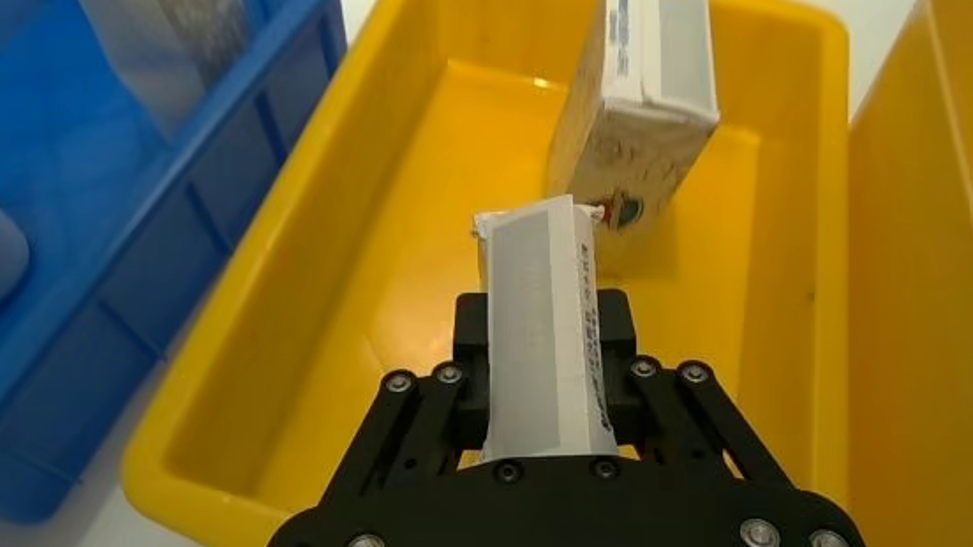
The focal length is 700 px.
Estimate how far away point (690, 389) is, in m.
0.146
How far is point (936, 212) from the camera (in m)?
0.182
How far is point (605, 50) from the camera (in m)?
0.202
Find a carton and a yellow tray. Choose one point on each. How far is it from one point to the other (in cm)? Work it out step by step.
Carton: pixel (533, 288), depth: about 15.6 cm
Yellow tray: pixel (272, 344), depth: about 21.8 cm
Offset across the image: about 8.4 cm
Depth offset = 21.8 - 15.6 = 6.2 cm
Distance = sqrt(offset across the image^2 + depth offset^2) = sqrt(8.4^2 + 6.2^2) = 10.4 cm
